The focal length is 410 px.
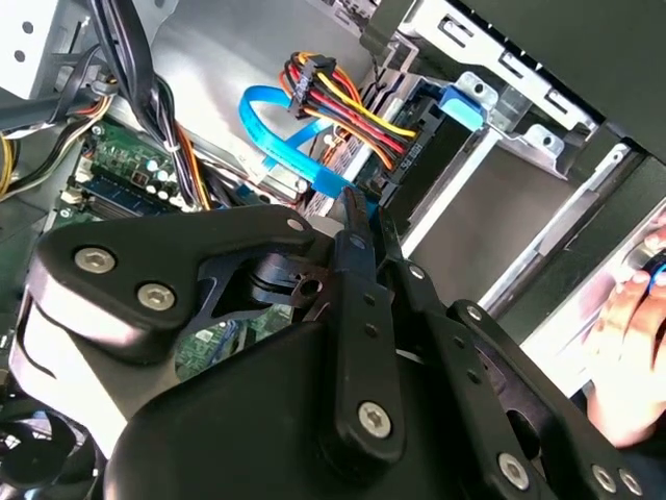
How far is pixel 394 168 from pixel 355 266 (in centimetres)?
6.6

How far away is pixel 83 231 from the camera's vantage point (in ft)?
0.254

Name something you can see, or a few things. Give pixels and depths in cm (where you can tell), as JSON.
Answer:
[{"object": "blue flat data cable", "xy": [267, 140]}, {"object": "drive cage", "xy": [520, 116], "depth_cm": 15.8}]

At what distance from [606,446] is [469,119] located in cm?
11.1

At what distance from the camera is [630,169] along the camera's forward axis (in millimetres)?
153

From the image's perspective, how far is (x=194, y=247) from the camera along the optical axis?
0.088 m

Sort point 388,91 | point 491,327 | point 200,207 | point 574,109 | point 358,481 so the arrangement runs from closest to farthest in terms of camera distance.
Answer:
point 358,481 < point 491,327 < point 574,109 < point 388,91 < point 200,207

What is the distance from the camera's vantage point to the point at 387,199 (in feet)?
0.575

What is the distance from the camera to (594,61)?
0.134 m

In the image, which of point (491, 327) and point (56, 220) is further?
point (56, 220)

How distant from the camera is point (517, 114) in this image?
157 millimetres

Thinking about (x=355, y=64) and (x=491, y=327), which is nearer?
(x=491, y=327)

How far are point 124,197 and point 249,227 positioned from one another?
0.749ft

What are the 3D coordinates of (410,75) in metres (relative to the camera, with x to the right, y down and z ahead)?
(0.034, -0.074, 0.177)

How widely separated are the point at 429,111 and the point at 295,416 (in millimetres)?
130

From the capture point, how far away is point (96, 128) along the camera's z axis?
28.7 centimetres

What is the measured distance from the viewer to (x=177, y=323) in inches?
2.77

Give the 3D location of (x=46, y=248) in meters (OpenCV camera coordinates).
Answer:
(-0.049, 0.000, 0.070)
